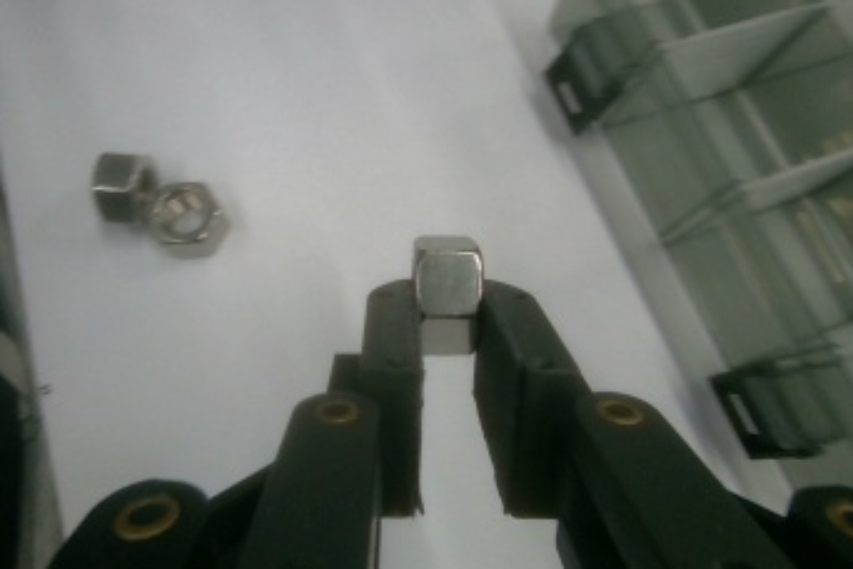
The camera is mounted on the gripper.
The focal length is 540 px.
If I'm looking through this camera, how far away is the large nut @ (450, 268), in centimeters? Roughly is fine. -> 9
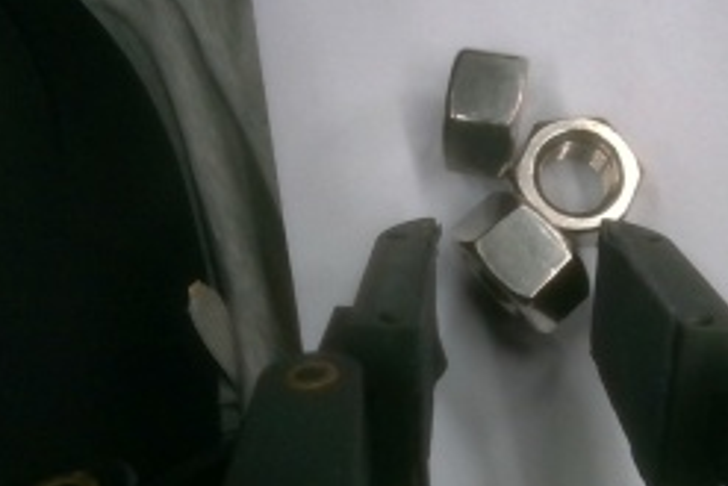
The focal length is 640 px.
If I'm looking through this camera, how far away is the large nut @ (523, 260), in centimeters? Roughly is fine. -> 10
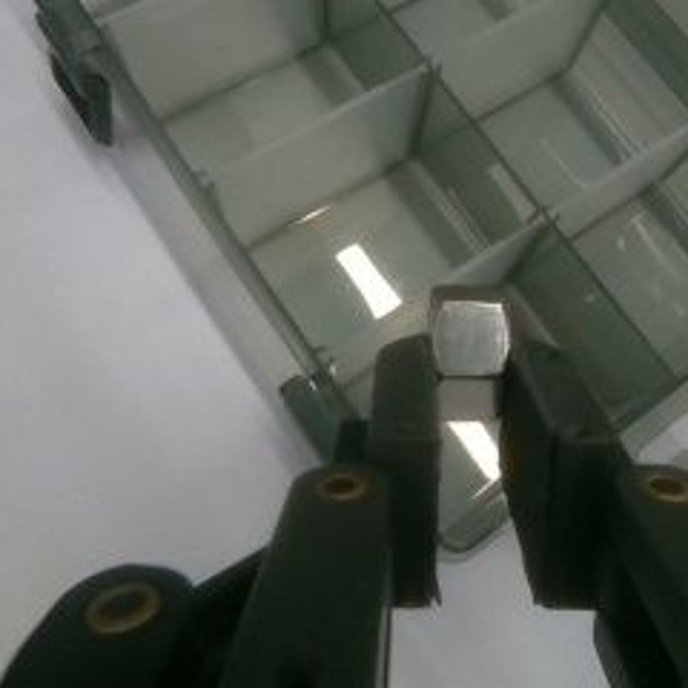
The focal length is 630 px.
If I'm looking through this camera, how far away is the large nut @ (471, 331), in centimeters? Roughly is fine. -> 9
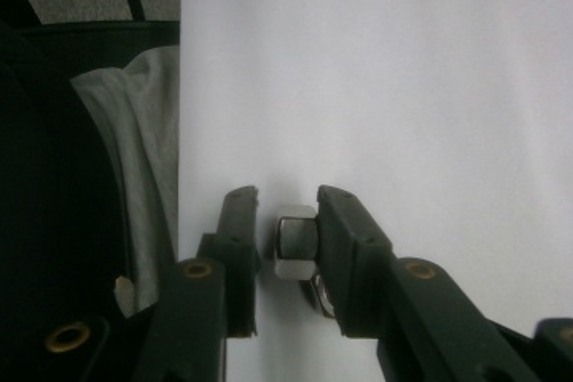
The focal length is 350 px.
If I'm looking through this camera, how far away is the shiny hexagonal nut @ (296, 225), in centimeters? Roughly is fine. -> 9
